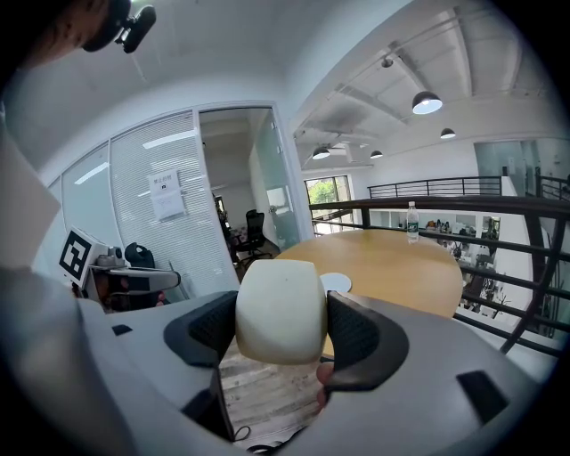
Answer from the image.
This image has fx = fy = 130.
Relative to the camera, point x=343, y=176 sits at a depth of 6.58 meters.
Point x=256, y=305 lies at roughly 0.07 meters from the camera.
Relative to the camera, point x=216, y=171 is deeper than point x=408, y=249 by 3.18 meters.
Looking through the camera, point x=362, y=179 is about 6.43 meters away.
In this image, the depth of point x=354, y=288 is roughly 0.45 meters.
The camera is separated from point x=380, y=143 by 4.87 meters.
